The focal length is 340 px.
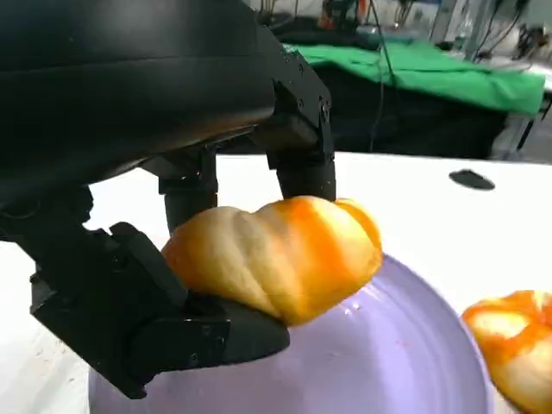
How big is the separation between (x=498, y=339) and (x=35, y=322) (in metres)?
0.27

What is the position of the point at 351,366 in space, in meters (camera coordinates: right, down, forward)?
(0.040, 0.091, 0.193)

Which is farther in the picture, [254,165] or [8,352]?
[254,165]

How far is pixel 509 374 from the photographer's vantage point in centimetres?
17.7

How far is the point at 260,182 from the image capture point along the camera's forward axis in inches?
15.65

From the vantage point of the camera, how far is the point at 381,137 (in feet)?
2.35

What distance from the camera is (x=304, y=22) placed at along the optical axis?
1.03 meters

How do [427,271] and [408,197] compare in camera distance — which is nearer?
[427,271]

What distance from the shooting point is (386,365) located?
19.5 centimetres

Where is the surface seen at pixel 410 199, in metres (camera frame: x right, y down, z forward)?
(0.152, -0.010, 0.395)

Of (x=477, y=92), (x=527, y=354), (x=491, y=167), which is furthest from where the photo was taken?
(x=477, y=92)

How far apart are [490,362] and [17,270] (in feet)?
1.02

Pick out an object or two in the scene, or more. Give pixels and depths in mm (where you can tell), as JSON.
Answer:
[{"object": "plate", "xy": [388, 362], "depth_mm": 196}, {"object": "roll", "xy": [276, 255]}, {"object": "green-covered bench", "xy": [431, 70], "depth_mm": 702}]

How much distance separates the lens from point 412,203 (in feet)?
1.28

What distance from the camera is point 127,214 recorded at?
314 millimetres

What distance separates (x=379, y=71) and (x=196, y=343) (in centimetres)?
70.0

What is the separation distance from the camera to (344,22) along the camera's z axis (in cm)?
103.7

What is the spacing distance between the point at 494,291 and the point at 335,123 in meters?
0.51
